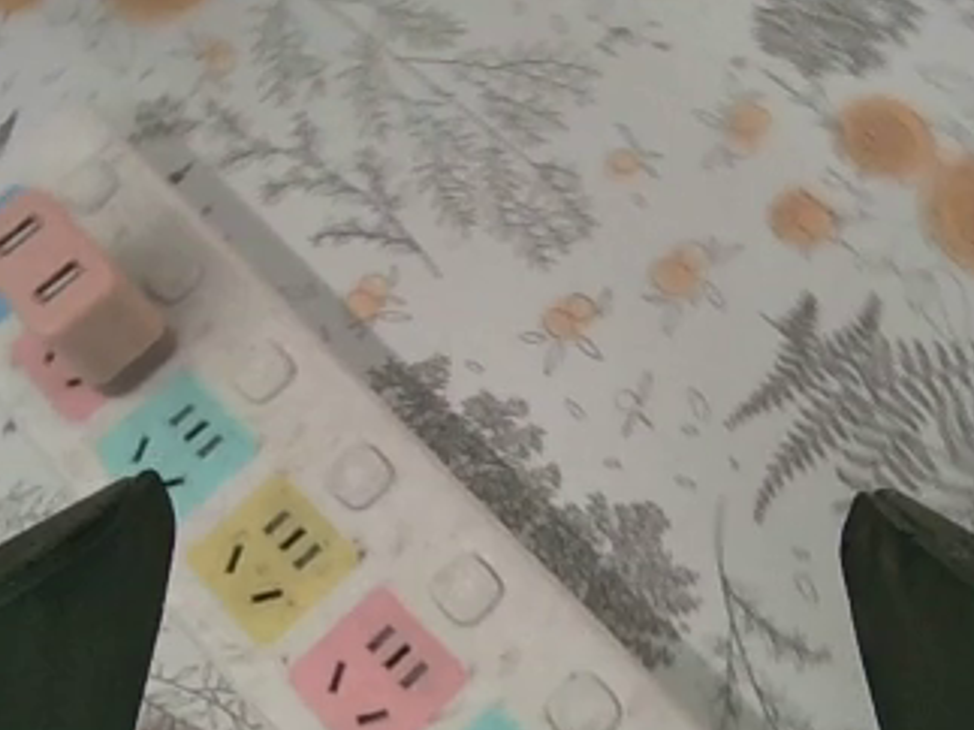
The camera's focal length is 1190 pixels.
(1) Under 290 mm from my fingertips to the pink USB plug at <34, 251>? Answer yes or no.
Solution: Yes
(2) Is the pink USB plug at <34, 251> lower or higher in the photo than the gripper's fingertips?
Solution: Higher
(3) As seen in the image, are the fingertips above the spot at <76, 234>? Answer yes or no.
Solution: No
